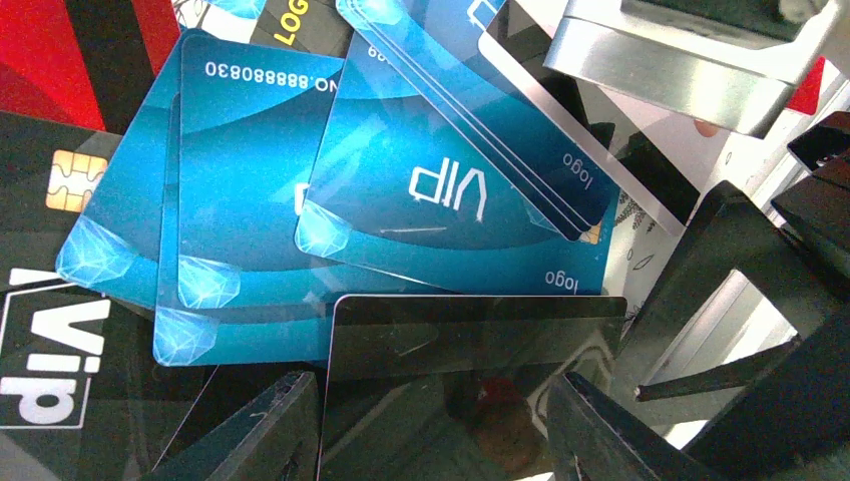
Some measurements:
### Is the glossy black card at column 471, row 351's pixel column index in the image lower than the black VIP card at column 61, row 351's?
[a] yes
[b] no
b

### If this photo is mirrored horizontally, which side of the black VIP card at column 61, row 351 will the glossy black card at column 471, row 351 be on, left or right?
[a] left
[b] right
a

